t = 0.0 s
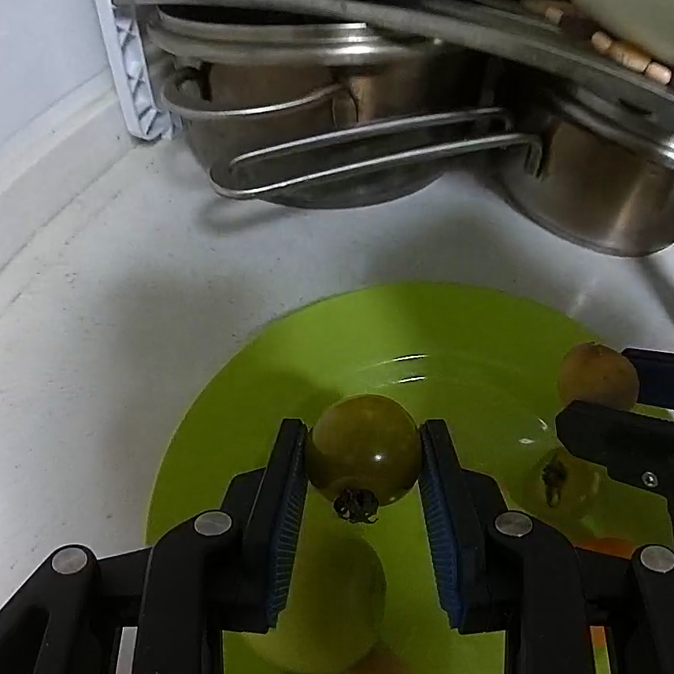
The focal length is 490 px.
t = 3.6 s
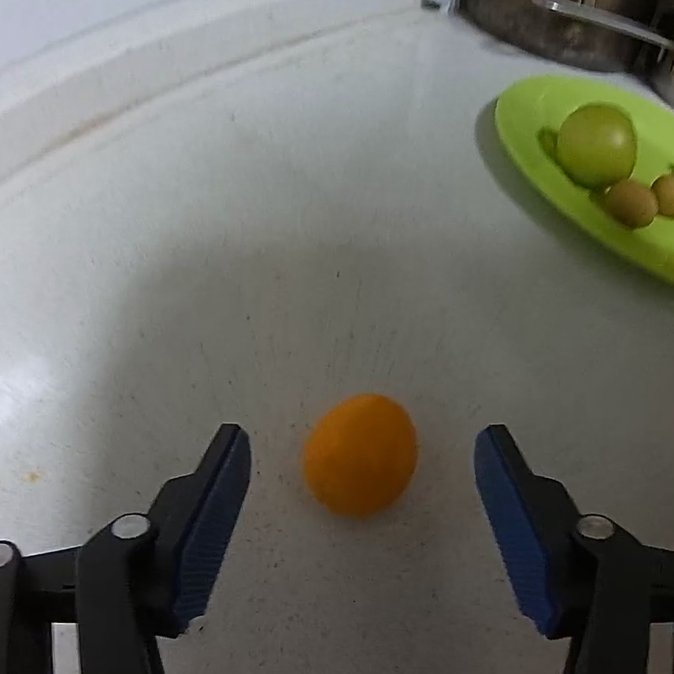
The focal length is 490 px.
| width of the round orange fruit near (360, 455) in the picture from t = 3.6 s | 38 mm |
